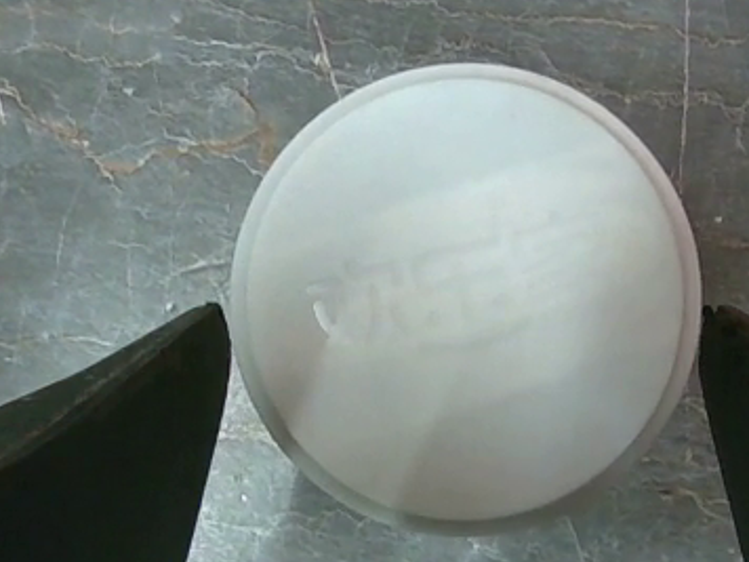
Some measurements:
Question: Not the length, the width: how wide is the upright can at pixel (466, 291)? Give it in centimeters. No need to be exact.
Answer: ~7cm.

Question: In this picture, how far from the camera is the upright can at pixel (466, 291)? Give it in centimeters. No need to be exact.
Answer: ~11cm.

